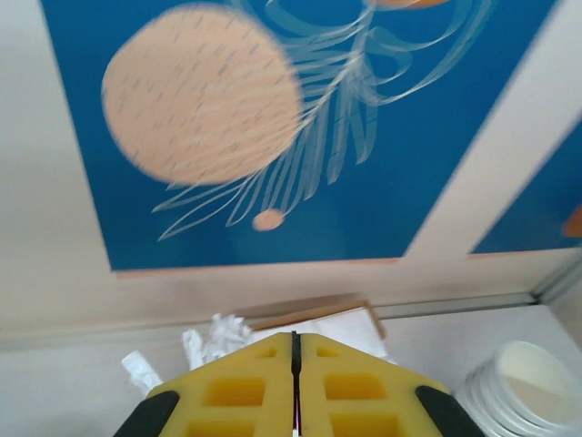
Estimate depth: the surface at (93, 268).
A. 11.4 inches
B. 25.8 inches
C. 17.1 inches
C

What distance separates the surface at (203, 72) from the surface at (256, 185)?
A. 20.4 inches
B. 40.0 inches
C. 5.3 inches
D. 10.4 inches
C

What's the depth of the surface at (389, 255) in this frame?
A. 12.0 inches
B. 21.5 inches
B

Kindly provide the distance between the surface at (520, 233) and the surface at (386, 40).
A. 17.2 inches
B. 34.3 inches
A

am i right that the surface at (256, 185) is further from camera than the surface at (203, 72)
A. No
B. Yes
B

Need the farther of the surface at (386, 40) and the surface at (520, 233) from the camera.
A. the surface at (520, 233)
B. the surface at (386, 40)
A

